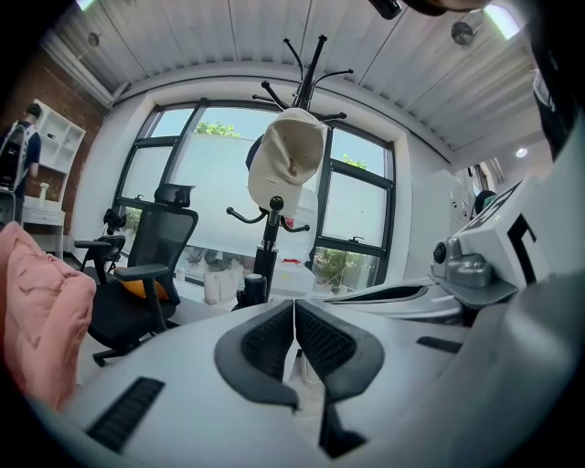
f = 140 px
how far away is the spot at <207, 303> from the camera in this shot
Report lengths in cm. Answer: 90.0 centimeters or so.
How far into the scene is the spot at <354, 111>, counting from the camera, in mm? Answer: The spot at <354, 111> sits about 1198 millimeters away.
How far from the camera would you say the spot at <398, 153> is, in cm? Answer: It's 136.5 centimeters away.
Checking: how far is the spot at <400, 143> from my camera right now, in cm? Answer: Around 131.7 centimeters.
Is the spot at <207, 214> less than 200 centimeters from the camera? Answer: yes
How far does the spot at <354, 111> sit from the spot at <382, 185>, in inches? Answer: My estimate is 36.9 inches.
